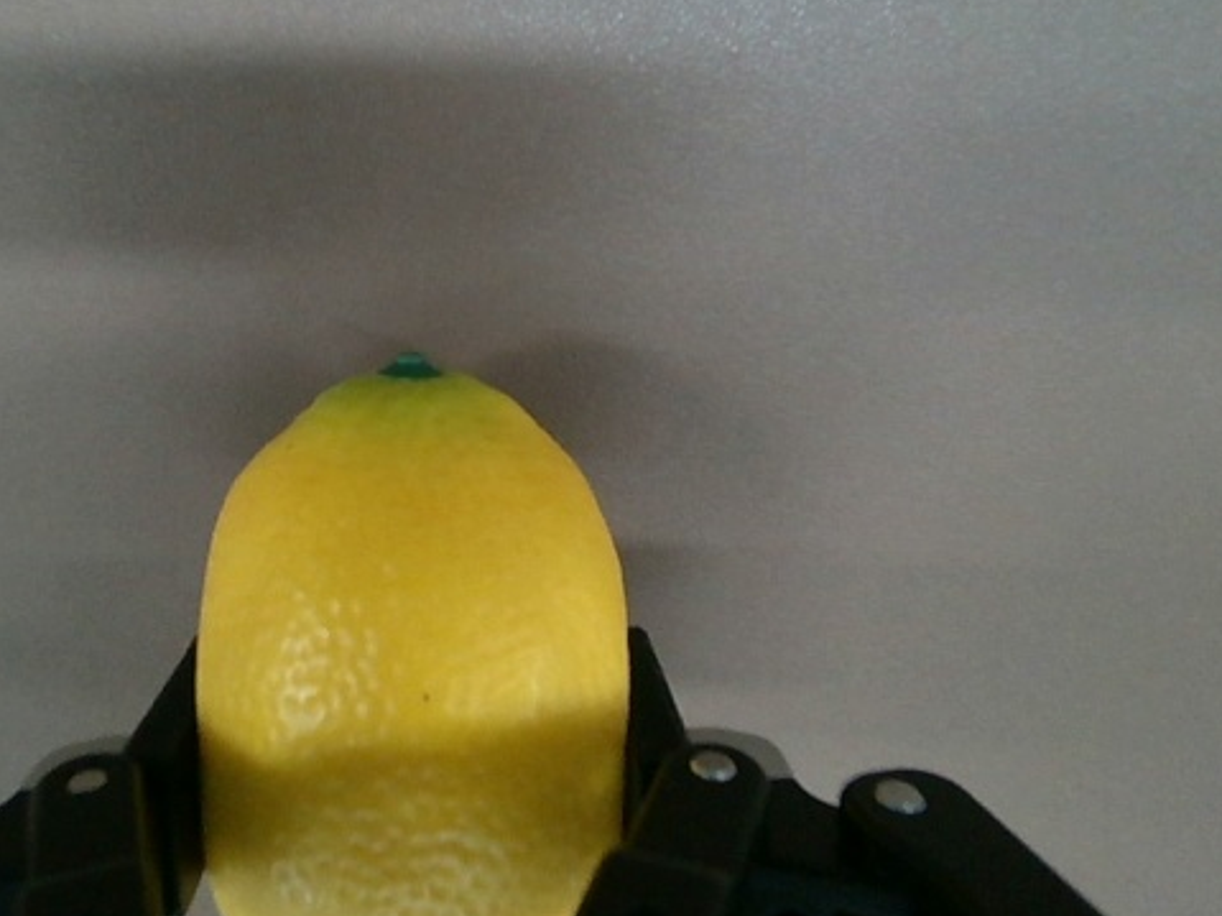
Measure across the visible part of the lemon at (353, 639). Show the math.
Physical span ~ 5.2 cm
Edges: (200, 639), (623, 639)
Apparent span = 623 - 200 = 423 px
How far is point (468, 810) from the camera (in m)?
0.106
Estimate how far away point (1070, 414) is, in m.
0.157
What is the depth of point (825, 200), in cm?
14.9
